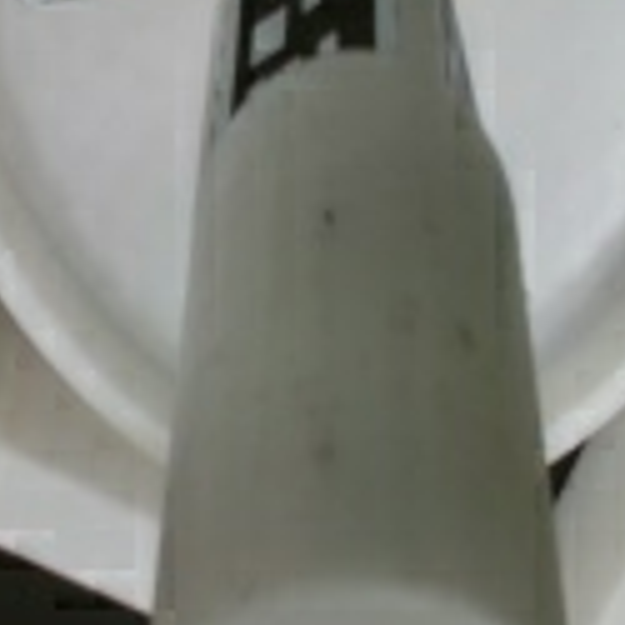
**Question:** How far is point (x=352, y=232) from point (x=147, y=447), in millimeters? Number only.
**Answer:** 130

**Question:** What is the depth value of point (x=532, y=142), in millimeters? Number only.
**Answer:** 184

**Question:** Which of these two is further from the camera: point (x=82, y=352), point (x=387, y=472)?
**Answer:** point (x=82, y=352)

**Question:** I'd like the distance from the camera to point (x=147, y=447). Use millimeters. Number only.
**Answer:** 203

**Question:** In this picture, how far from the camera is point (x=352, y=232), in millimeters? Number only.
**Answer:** 84

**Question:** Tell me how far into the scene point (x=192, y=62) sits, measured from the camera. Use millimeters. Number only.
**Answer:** 178

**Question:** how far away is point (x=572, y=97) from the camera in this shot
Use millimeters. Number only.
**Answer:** 180

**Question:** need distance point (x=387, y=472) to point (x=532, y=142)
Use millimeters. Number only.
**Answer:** 124

